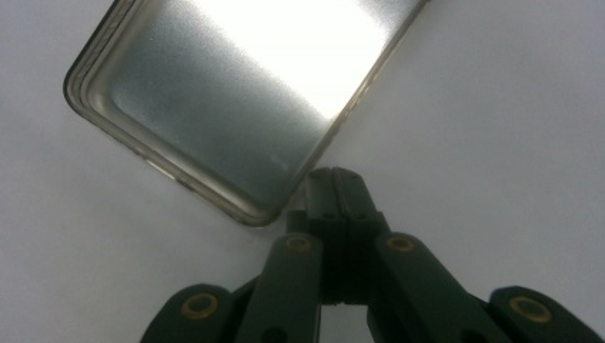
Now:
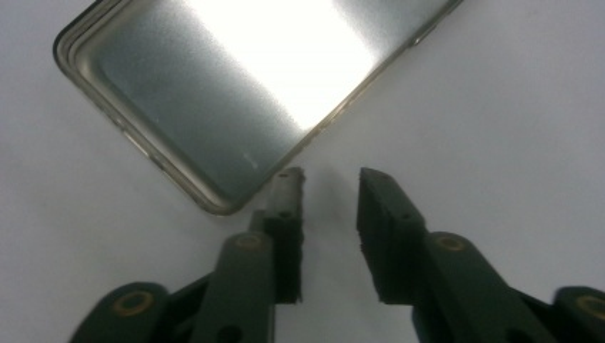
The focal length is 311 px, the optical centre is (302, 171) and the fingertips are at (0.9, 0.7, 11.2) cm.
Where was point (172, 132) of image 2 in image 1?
[194, 150]
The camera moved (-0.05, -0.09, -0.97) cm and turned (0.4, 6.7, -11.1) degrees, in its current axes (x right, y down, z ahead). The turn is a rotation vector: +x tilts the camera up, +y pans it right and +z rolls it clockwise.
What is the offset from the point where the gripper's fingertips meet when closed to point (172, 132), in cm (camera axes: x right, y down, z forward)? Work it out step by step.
Match in image 1: (194, 150)
Lens distortion: small
Corrected for the turn = (194, 150) rotated by (-0.4, -6.7, 11.1) degrees = (158, 126)
Disparity in x = 158 - 172 = -14 px
Pixels from centre = 158 - 302 = -144 px
Depth = (focal length * move right - pixels from centre * move ahead) / disparity = (311 * (-0.05) - (-144) * (-0.97)) / (-14) = (-15.55 - 139.68) / (-14) = -155.23 / (-14) = 11.1 cm
Right of the camera = (x - centre x) * depth / focal length = (172 - 302) * 11.1 / 311 = -4.6 cm
Down from the camera = (y - centre y) * depth / focal length = (132 - 171) * 11.1 / 311 = -1.4 cm
From the fingertips = (right, down, depth) - fingertips = (-4.6, -1.4, 11.1) - (0.9, 0.7, 11.2) = (-5.5, -2.1, -0.1) cm
Is that point where the fingertips would close? no
